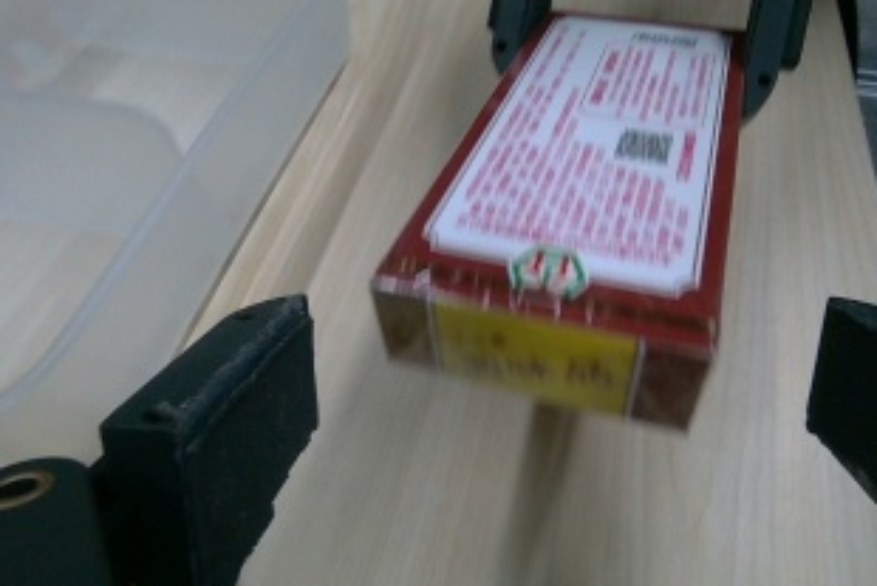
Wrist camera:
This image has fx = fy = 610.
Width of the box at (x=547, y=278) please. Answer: 0.06 m
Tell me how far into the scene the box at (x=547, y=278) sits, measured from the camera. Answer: 0.11 m
